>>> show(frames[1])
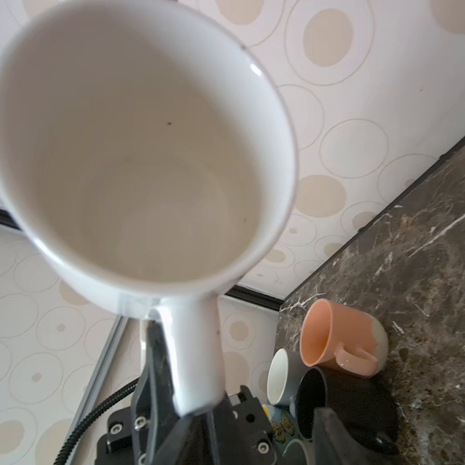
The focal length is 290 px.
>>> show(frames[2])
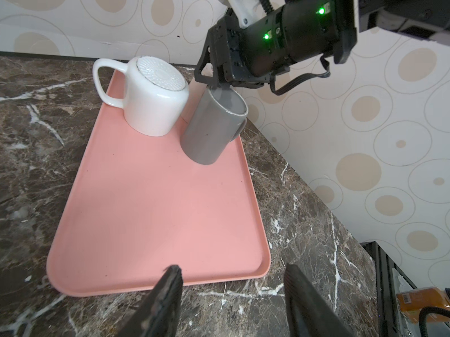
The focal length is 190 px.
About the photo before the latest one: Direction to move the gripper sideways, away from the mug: left.
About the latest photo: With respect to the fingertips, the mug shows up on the left side of the frame.
